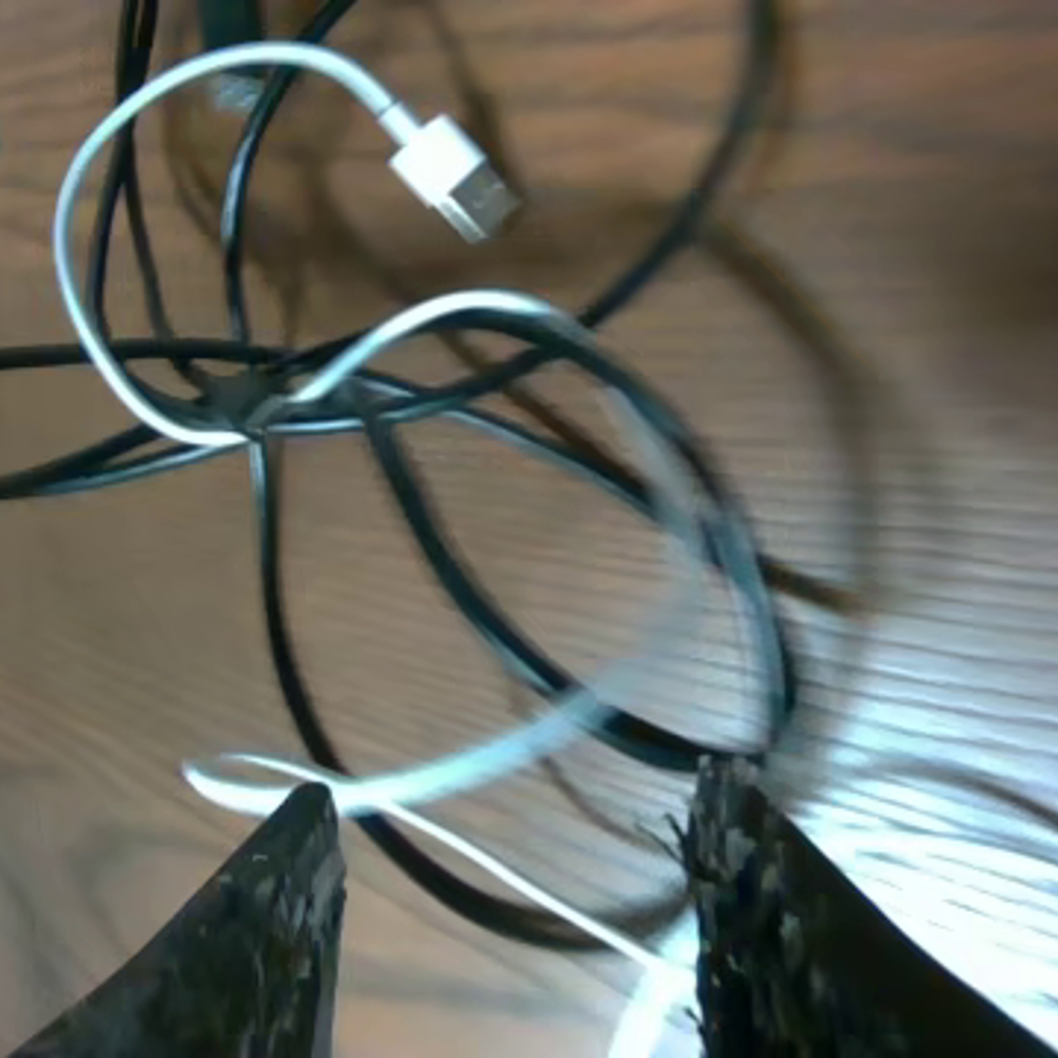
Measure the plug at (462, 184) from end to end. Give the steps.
Real size ≈ 2.9 cm
Edges: (409, 131), (500, 222)
Size in the image = √((500 - 409)² + (222 - 131)²) = 129 px
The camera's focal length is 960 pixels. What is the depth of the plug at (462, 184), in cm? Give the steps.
Depth = focal length × real size / size in the image = 960 × 2.9 / 129 = 21.6 cm
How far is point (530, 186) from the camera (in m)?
0.21
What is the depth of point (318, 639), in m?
0.26
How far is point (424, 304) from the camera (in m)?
0.22
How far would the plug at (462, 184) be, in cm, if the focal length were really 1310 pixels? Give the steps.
Depth = focal length × real size / size in the image = 1310 × 2.9 / 129 = 29.4 cm
